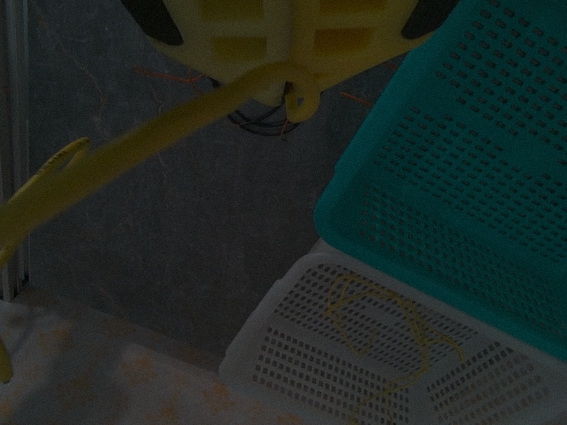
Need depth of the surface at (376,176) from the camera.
That's 36.7 centimeters.
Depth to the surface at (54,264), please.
I'd say 52.1 centimeters.
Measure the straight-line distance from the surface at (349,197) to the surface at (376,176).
Estimated: 5.8 centimeters.
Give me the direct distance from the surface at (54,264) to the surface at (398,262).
Best guess: 49.9 centimeters.
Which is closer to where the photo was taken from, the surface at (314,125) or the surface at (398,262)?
The surface at (398,262).
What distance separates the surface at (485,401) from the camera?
Depth: 44.7 centimeters.
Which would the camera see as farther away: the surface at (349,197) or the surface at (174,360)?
The surface at (174,360) is further away.
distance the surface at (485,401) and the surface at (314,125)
41.5 centimeters
